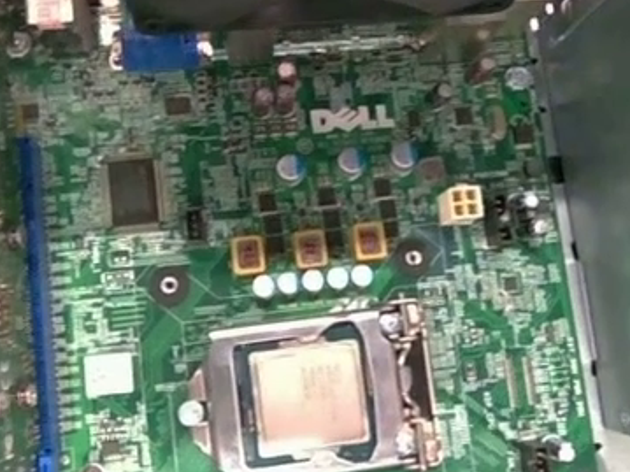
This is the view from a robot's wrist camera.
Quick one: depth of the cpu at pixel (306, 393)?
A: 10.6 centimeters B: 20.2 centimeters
B
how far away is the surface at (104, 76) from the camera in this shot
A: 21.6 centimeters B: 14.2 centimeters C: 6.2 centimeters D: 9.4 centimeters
A
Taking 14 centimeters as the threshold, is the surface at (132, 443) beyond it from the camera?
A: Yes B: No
A
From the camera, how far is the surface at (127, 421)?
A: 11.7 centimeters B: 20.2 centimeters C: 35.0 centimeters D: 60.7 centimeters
B
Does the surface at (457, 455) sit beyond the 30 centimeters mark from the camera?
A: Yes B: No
B
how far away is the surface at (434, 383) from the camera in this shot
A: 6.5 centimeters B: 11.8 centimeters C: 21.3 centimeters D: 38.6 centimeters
C
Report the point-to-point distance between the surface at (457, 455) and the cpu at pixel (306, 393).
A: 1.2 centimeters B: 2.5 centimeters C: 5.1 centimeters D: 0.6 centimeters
C
